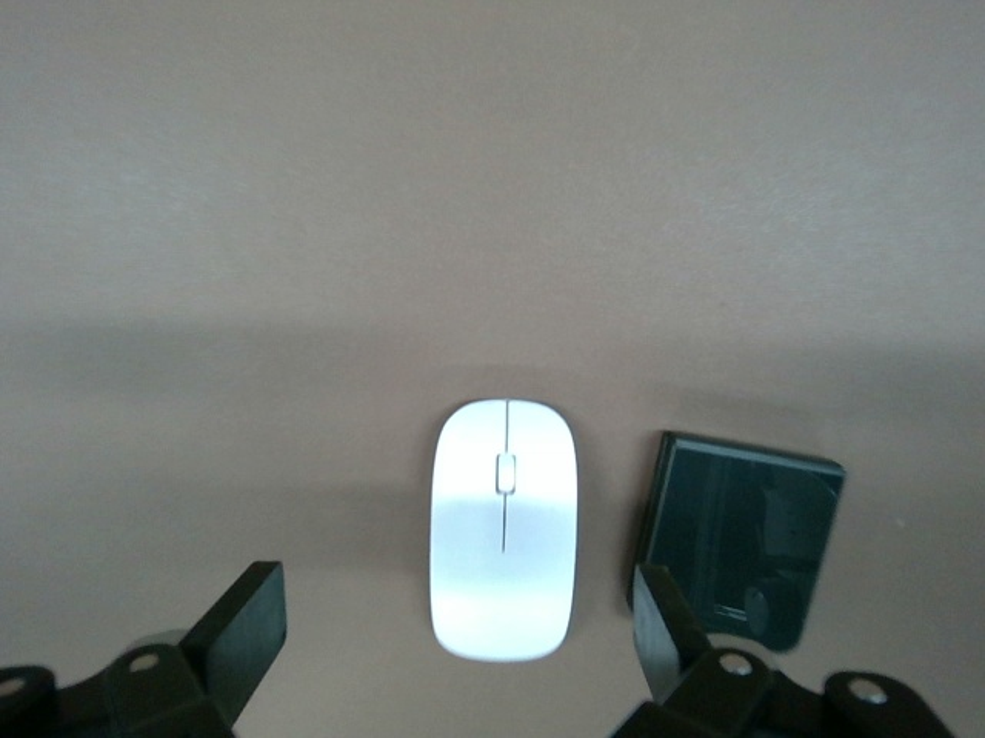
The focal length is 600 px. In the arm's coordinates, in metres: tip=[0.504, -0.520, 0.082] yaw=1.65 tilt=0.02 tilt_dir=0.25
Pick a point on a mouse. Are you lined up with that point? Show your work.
Mouse: pixel (504, 485)
Where the gripper would land: (469, 521)
Gap right in the picture ≈ 0.013 m
Gap up in the picture ≈ 0.014 m
Picture right, in the arm's axes = (cos(yaw), sin(yaw)) = (cos(1.65), sin(1.65)) = (-0.079, 0.997)
Picture up, in the arm's axes = (-sin(yaw), cos(yaw)) = (-0.997, -0.079)
Move = gap right × picture right + gap up × picture up = 0.013 × (-0.079, 0.997) + 0.014 × (-0.997, -0.079) = (-0.015, 0.012) m
New position = tip + move = (0.504, -0.520) + (-0.015, 0.012) = (0.489, -0.508) m
Distance to move = √((-0.015)² + 0.012²) = 0.019 m
Lined up (within 0.02 m)? 0.019 < 0.02, so yes
